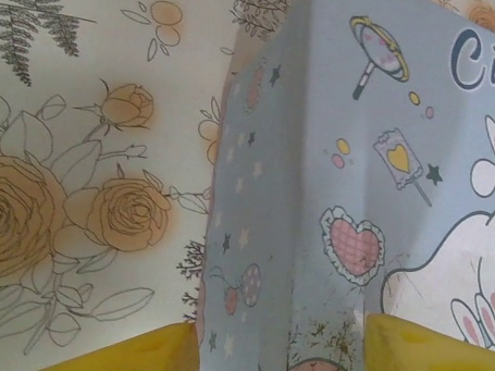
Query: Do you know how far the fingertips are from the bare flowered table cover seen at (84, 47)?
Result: 126 millimetres
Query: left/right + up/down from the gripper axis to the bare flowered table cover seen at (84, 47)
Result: left: 71 millimetres and up: 51 millimetres
